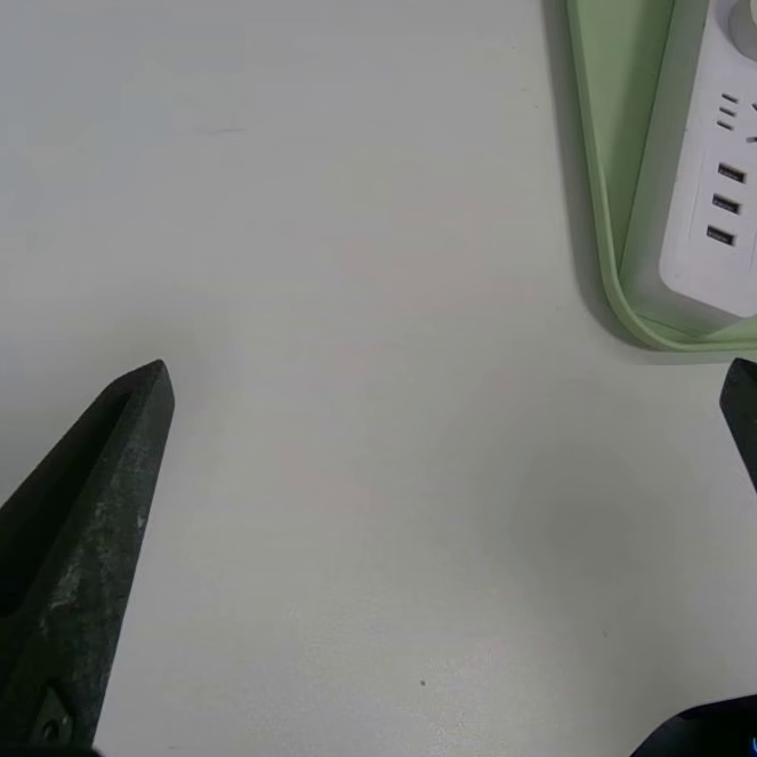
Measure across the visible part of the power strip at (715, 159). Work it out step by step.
Physical size ≈ 12.2 cm
Opposite edges: (682, 328), (737, 51)
Apparent size = √((737 - 682)² + (328 - 51)²) = 282 px
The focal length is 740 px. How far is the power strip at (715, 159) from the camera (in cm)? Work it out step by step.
Distance from the camera = focal length · physical size / apparent size = 740 · 12.2 / 282 = 32.0 cm
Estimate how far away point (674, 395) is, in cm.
31.5
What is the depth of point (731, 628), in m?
0.306
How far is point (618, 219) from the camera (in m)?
0.316
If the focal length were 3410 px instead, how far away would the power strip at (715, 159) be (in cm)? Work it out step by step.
Distance from the camera = focal length · physical size / apparent size = 3410 · 12.2 / 282 = 147.5 cm
